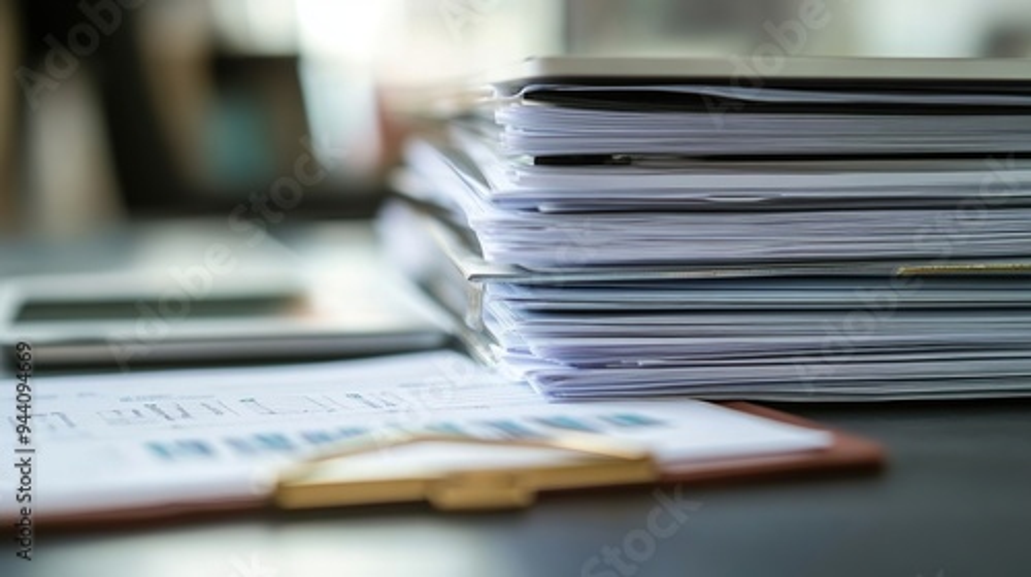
How long is the gold paper clip at [456, 479] from one end to the other?
About 9.9 centimeters.
What's the spatial distance between the clipboard at [508, 483] and the gold paper clip at [456, 479]?
About 1.4 centimeters.
Please tell me the depth of the gold paper clip at [456, 479] as seen from the camera.
About 52.5 centimeters.
